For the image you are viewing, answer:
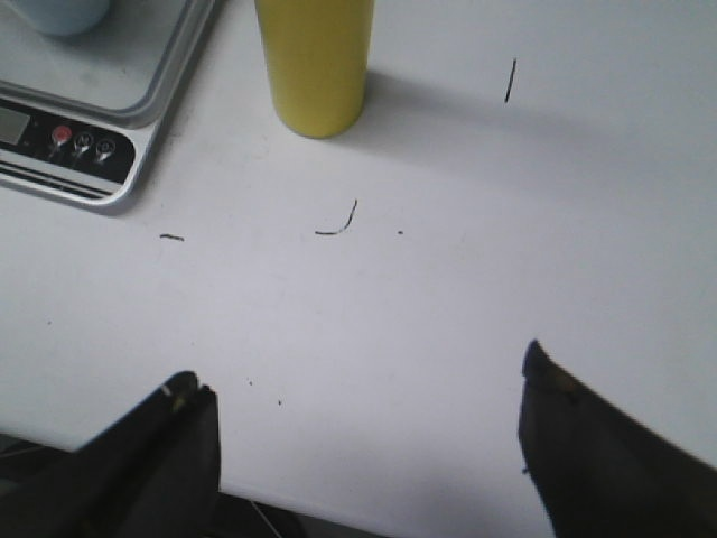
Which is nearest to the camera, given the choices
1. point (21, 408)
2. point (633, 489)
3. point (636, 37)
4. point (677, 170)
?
point (633, 489)

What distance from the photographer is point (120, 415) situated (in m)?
0.322

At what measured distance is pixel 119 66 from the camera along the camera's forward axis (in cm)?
34.5

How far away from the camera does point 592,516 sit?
0.279 feet

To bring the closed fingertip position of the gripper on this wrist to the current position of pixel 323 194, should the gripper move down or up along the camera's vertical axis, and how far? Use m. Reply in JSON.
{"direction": "up", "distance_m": 0.073}

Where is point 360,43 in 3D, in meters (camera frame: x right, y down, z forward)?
(0.003, -0.115, 0.299)

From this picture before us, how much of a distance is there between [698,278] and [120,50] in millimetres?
398

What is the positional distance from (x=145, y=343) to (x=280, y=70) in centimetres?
18.0

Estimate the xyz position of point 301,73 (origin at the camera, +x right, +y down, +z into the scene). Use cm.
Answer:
(-3.0, -10.1, 30.8)

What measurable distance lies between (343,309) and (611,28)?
0.965 ft

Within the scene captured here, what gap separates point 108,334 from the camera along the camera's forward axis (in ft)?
1.098

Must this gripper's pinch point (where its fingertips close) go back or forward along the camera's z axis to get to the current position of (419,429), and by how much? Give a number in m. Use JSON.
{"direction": "forward", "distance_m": 0.212}

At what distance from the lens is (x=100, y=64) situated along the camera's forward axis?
13.58 inches

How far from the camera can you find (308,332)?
342 millimetres

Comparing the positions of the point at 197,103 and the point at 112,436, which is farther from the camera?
the point at 197,103

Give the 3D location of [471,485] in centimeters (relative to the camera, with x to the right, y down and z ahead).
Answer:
(6.7, 13.3, 32.1)

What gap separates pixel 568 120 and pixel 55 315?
362 millimetres

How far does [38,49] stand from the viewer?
345 mm

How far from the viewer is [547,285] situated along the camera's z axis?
1.173 ft

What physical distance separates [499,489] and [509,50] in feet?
0.982

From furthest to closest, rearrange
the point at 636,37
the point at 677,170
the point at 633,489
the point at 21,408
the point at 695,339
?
the point at 636,37
the point at 677,170
the point at 695,339
the point at 21,408
the point at 633,489

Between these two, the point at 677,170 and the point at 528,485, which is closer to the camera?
the point at 528,485

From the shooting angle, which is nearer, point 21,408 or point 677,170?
point 21,408

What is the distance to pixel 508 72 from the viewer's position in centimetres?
40.2

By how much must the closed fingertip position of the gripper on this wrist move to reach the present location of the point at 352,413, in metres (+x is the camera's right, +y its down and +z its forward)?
(-0.005, 0.061, 0.212)

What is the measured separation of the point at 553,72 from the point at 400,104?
0.382ft

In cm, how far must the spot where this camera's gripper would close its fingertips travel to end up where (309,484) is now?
22.5
